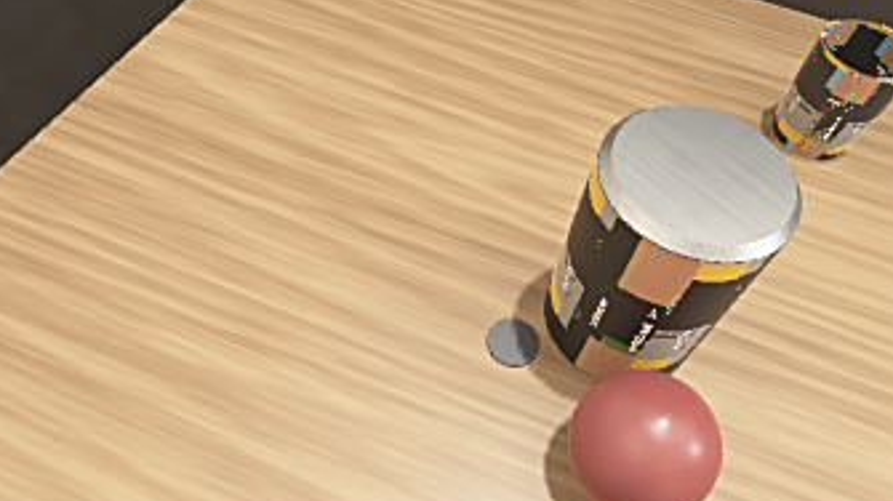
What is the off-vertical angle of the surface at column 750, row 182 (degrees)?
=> 90 deg
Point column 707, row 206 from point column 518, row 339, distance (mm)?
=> 118 mm
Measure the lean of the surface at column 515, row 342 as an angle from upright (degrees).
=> 90 deg
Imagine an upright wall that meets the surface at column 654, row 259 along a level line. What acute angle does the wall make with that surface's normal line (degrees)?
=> 89 deg
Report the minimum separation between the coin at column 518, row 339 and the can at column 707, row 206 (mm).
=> 5 mm
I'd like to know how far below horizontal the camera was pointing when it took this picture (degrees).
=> 55 deg
